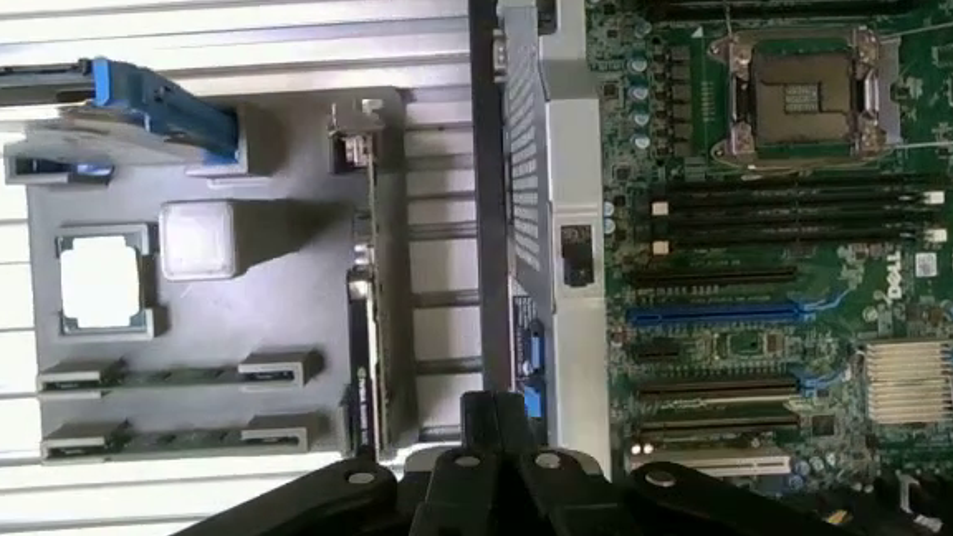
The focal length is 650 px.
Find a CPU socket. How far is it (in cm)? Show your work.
Pixel: (806, 90)
Opposite edges: (730, 96), (889, 90)
Size in pixels = sqrt((889 - 730)**2 + (96 - 90)**2) = 159 px
Physical size ~ 8.4 cm
Depth = focal length * physical size / size in pixels = 650 * 8.4 / 159 = 34.3 cm
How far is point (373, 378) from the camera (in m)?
0.30
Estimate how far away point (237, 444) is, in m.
0.35
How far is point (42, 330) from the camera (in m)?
0.37
